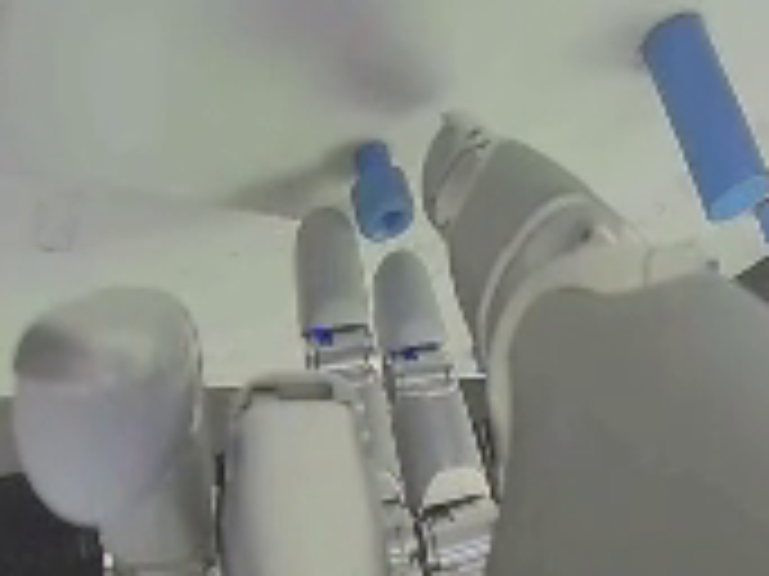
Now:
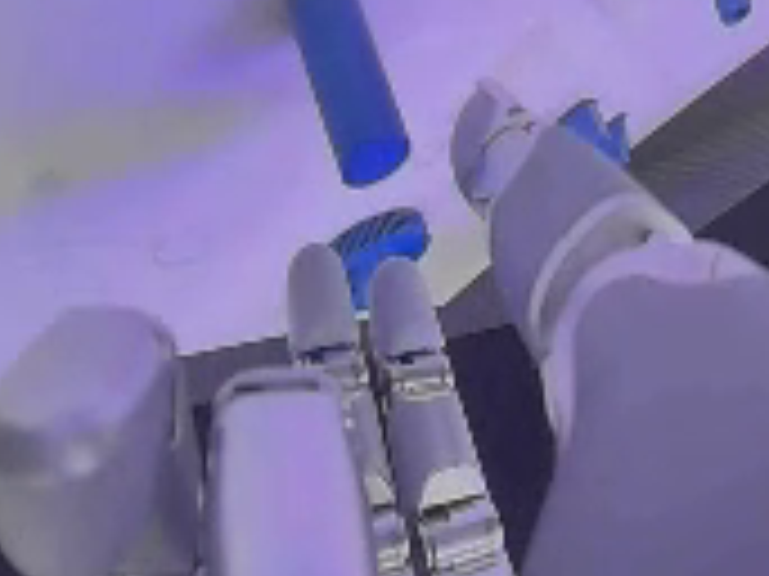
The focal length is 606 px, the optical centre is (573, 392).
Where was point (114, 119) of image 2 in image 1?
[439, 99]
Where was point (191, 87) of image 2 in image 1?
[515, 89]
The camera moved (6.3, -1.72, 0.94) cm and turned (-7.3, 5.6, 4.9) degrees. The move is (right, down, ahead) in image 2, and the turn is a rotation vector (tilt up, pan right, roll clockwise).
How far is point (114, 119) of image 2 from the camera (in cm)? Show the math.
Same point in image 1: (439, 99)
Lens distortion: too large to triangulate
Depth ≈ 12.1 cm
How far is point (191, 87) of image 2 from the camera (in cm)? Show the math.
Same point in image 1: (515, 89)
Lens distortion: too large to triangulate
Depth ≈ 13.1 cm
